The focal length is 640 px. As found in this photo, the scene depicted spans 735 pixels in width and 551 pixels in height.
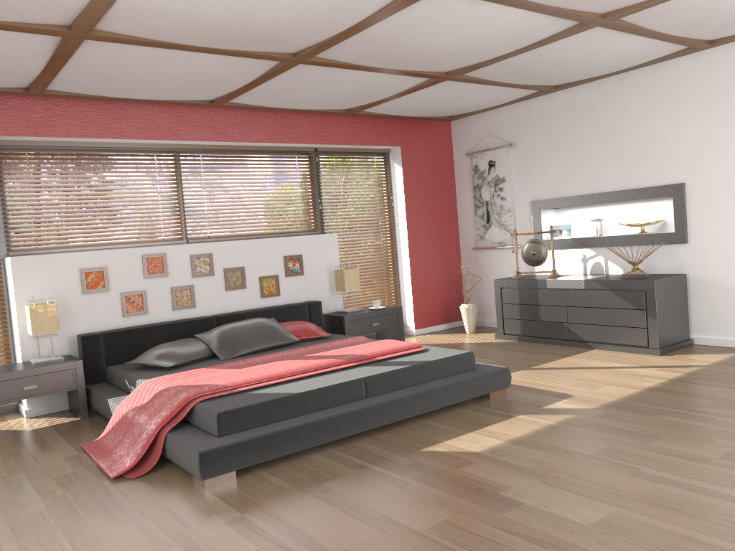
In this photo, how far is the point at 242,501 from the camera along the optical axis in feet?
9.28

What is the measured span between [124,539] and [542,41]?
3.86 m

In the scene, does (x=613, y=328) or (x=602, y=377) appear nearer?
(x=602, y=377)

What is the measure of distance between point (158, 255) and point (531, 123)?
12.8ft

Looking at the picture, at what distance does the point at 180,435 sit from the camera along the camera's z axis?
3.28m

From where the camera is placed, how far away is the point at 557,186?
6370 millimetres

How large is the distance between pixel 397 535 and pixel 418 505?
0.27 meters

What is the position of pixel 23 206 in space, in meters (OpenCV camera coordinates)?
(-2.69, -0.54, 4.98)

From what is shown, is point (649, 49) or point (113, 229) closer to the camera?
point (649, 49)

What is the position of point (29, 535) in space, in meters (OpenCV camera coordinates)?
(-1.41, 1.09, 2.66)

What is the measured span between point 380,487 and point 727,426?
1.86 m

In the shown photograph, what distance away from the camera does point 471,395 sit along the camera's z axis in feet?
13.3

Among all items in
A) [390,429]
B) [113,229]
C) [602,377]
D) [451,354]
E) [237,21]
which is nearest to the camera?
[237,21]

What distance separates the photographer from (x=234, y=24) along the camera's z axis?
341cm

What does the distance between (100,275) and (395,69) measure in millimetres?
2803

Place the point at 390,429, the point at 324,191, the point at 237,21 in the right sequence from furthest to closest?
the point at 324,191 > the point at 390,429 > the point at 237,21

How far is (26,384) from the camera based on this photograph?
4342mm

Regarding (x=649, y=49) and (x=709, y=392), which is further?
(x=649, y=49)

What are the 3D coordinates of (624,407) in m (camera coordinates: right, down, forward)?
(1.52, 0.78, 3.78)

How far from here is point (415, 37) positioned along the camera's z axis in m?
3.93

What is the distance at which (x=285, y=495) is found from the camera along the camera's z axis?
2.86 meters

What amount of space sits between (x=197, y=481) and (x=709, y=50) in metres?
4.95

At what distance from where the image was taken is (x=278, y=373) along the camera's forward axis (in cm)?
383
